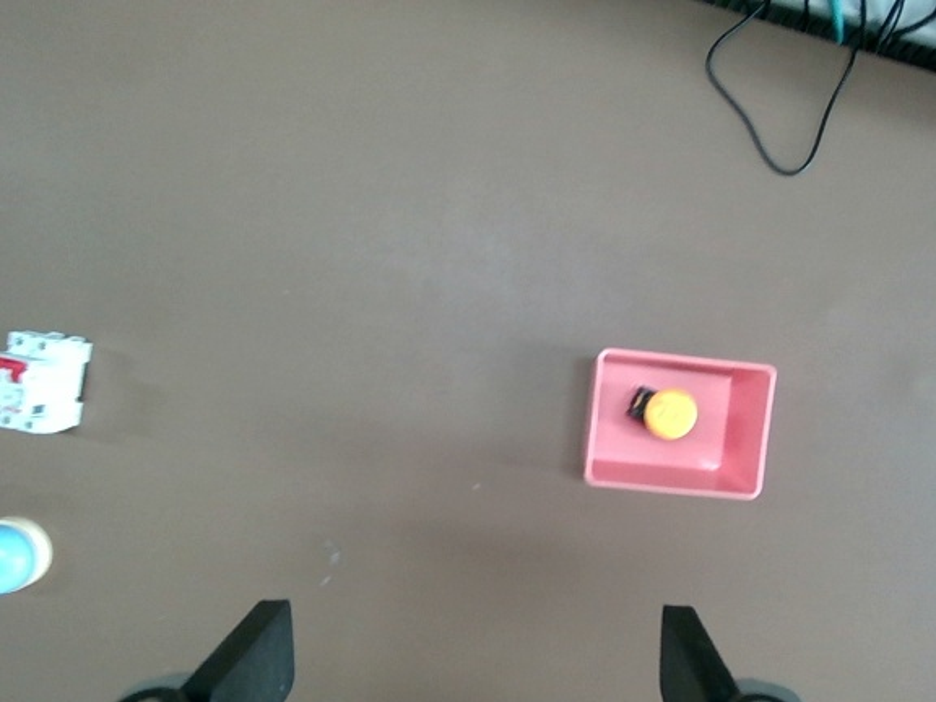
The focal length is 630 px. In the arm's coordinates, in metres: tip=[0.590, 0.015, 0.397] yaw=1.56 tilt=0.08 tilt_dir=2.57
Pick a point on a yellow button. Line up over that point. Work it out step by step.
Yellow button: pixel (670, 415)
Where the gripper would land: (487, 439)
Offset right in the image ≈ 0.143 m
Offset up in the image ≈ 0.027 m
Image right, in the arm's axes = (cos(yaw), sin(yaw)) = (cos(1.56), sin(1.56)) = (0.011, 1.000)
Image up, in the arm's axes = (-sin(yaw), cos(yaw)) = (-1.000, 0.011)
Move = offset right × image right + offset up × image up = 0.143 × (0.011, 1.000) + 0.027 × (-1.000, 0.011) = (-0.025, 0.143) m
Goal = tip + move = (0.590, 0.015) + (-0.025, 0.143) = (0.565, 0.158) m
Distance to move = √((-0.025)² + 0.143²) = 0.145 m
Lined up before the move (within 0.02 m)? 0.145 ≥ 0.02, so no
